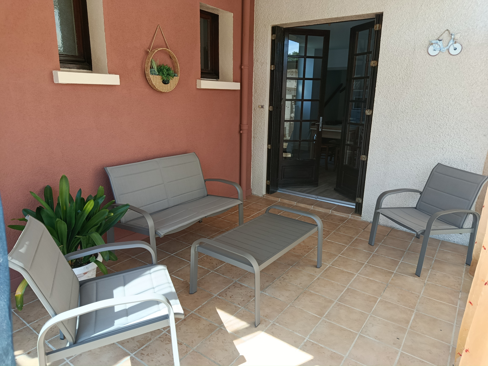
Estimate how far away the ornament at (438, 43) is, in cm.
332.7
